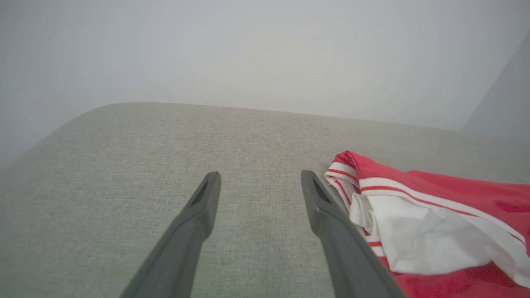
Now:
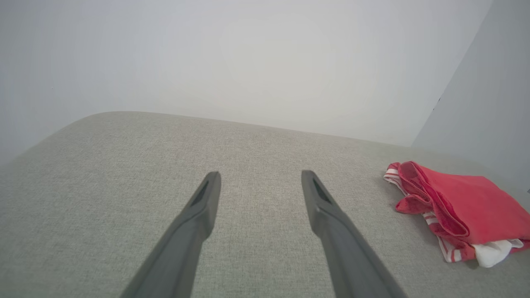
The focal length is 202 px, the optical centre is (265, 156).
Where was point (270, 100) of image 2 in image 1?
[294, 80]
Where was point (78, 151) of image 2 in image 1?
[68, 159]
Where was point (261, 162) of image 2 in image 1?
[297, 165]
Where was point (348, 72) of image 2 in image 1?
[391, 41]
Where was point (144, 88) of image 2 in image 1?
[151, 74]
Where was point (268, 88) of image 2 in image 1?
[293, 66]
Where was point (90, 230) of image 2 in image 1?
[72, 283]
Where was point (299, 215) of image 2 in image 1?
hidden
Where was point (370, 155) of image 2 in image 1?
[432, 148]
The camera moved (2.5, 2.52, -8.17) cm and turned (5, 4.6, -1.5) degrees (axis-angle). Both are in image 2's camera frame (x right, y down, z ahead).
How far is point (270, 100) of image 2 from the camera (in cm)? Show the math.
In image 1: (294, 80)
Lens distortion: small
Without the rotation = (294, 80) rotated by (-5, -4.6, 1.5) degrees = (279, 101)
Disparity in x = 279 - 270 = 9 px, too small to triangulate
Depth ≈ 65.4 cm
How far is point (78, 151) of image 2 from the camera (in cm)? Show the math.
In image 1: (68, 159)
Lens distortion: too large to triangulate
Depth ≈ 30.9 cm
